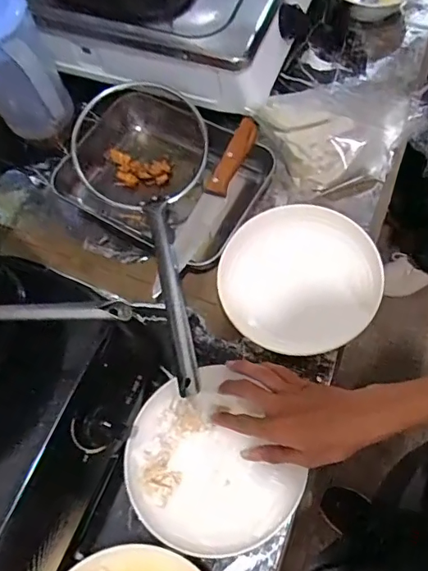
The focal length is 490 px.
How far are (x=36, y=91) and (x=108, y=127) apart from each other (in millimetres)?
114

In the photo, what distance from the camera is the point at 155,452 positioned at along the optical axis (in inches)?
20.79

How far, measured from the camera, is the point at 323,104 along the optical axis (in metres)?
0.65

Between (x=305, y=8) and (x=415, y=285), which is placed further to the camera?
(x=415, y=285)

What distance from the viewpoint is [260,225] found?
0.59m

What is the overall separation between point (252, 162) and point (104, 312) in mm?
359

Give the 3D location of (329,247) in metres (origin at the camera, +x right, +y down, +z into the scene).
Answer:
(0.140, -0.046, 0.584)

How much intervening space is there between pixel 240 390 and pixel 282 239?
0.19 metres

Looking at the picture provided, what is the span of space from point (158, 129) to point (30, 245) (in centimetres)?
23.0

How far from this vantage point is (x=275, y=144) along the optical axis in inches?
25.58

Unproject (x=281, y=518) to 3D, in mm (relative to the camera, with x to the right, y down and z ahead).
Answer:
(70, 239, 487)

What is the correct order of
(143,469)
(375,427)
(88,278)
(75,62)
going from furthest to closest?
1. (75,62)
2. (88,278)
3. (143,469)
4. (375,427)

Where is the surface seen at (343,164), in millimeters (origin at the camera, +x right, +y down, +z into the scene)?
(164, -152, 613)

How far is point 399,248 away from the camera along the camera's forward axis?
4.408 feet

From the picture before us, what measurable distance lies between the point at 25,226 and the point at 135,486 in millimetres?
365

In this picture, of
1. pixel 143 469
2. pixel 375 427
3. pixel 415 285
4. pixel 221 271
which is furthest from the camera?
pixel 415 285

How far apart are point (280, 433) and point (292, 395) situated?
0.04m

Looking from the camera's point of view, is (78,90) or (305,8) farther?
(78,90)

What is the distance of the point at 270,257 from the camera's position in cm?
58.1

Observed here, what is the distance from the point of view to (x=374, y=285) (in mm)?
561

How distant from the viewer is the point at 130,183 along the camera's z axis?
67.3 cm

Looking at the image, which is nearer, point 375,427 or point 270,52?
point 375,427

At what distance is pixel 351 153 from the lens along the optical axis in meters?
0.62
